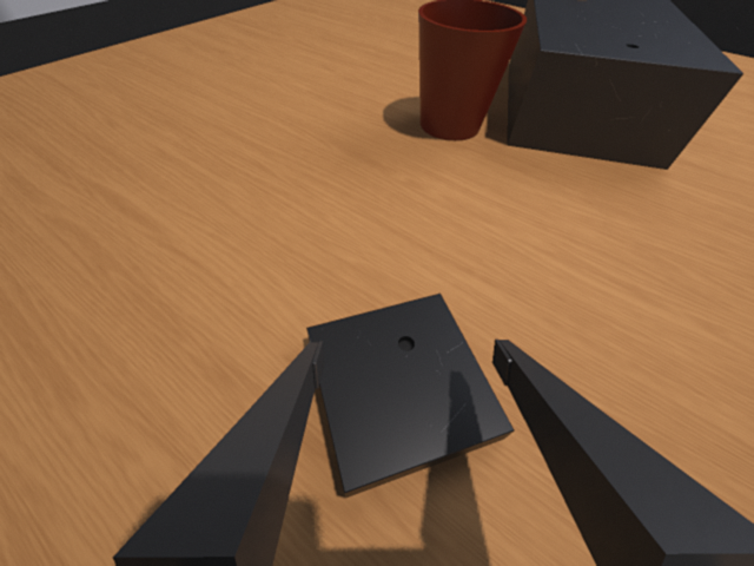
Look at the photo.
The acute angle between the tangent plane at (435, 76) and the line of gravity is 8°.
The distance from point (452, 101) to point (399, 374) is 22.9 centimetres.
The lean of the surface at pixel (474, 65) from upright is 8°.
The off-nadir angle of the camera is 38°.
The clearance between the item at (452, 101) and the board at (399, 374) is 17.9 centimetres.
